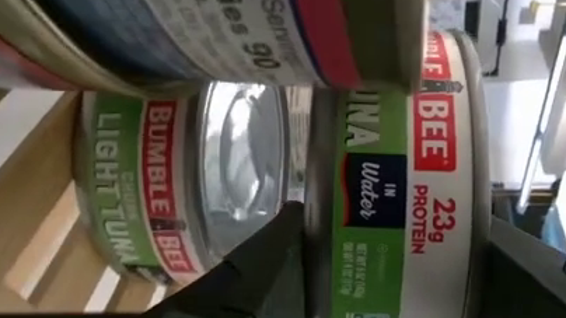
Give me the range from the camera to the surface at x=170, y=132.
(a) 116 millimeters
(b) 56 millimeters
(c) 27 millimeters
a
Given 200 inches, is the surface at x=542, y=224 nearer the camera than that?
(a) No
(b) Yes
b
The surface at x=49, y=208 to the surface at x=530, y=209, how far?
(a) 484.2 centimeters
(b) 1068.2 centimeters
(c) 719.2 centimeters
a
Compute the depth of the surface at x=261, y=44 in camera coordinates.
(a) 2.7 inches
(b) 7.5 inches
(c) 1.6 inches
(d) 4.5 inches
a
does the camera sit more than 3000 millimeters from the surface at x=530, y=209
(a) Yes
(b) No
a
